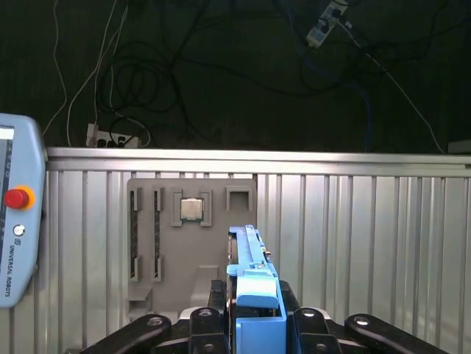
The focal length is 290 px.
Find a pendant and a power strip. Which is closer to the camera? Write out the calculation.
Pendant: pixel (16, 221), depth ~ 43.8 cm
Power strip: pixel (110, 136), depth ~ 127.3 cm
Compare the depths: 43.8 < 127.3
Closer to the camera: pendant
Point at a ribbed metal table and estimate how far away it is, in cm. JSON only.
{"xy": [353, 236], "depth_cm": 48.6}
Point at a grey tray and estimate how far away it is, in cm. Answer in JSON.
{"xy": [165, 251], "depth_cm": 46.9}
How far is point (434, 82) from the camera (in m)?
1.321
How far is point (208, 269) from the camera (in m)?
0.467
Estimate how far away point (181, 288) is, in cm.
47.4
